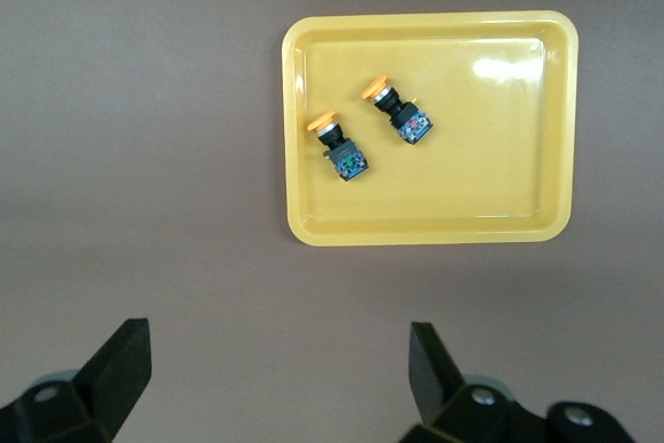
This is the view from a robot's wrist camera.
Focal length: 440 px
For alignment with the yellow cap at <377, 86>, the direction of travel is right.
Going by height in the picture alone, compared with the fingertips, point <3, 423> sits lower.
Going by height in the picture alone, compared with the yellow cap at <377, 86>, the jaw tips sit lower.
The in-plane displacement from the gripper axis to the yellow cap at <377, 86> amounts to 86 mm to the right and 115 mm up.
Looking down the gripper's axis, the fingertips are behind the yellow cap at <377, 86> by 351 mm.
